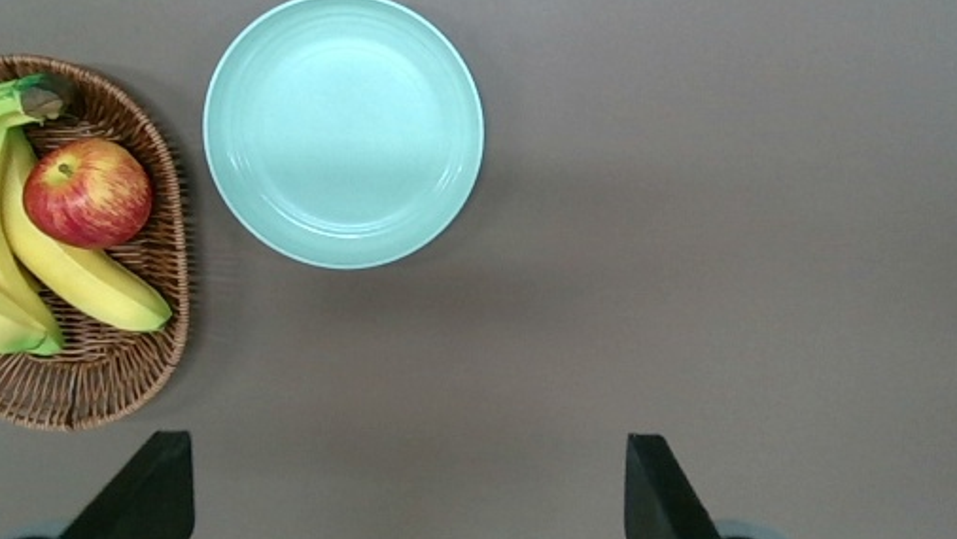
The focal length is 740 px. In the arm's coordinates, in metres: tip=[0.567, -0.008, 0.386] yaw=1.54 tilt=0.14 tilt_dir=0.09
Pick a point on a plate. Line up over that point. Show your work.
Plate: at (343, 129)
Spot straight below the gripper: (434, 143)
Error right in the image ~ -0.066 m
Error up in the image ~ 0.012 m
Image right, in the arm's axes = (cos(yaw), sin(yaw)) = (cos(1.54), sin(1.54)) = (0.031, 1.000)
Image up, in the arm's axes = (-sin(yaw), cos(yaw)) = (-1.000, 0.031)
Move = error right * image right + error up * image up = -0.066 * (0.031, 1.000) + 0.012 * (-1.000, 0.031) = (-0.014, -0.066) m
Target = tip + move = (0.567, -0.008) + (-0.014, -0.066) = (0.553, -0.074) m
Length of the move = sqrt((-0.014)**2 + (-0.066)**2) = 0.067 m
Lined up before moving (within 0.02 m)? 0.067 >= 0.02, so no
